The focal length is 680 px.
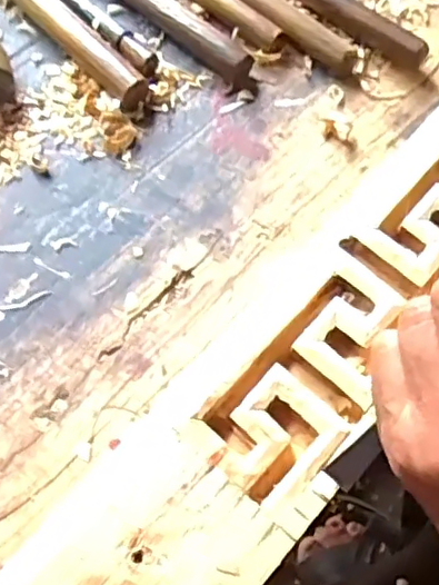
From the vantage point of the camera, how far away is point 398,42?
14.82 inches

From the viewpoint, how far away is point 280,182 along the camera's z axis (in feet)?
1.20

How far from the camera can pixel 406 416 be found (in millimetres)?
239

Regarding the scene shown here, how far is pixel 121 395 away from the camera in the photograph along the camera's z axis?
0.32m

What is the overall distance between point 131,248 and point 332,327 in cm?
11.5

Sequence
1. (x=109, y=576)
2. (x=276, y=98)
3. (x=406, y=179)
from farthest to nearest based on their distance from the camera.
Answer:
(x=276, y=98) → (x=406, y=179) → (x=109, y=576)

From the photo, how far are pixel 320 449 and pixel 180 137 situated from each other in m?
0.19

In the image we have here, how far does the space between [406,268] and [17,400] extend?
194 millimetres

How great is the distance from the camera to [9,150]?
0.38 m

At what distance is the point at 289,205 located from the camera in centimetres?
35.9

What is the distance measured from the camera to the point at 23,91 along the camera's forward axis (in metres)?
0.39

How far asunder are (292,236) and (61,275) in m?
0.12

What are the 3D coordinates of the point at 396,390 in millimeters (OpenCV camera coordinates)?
(65, 36, 245)

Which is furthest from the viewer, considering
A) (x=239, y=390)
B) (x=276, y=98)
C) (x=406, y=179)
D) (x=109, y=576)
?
(x=276, y=98)

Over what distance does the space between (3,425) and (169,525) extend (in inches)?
3.86

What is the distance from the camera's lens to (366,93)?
383 millimetres

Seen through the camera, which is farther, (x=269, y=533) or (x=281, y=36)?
(x=281, y=36)

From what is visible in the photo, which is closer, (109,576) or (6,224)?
(109,576)

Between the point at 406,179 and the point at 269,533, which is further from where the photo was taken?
the point at 406,179

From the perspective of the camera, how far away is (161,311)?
339mm

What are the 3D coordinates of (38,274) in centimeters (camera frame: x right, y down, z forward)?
(-9.2, -0.9, 34.9)

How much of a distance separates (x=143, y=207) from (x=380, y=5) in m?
0.20

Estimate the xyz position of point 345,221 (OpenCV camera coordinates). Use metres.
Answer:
(0.062, -0.035, 0.329)
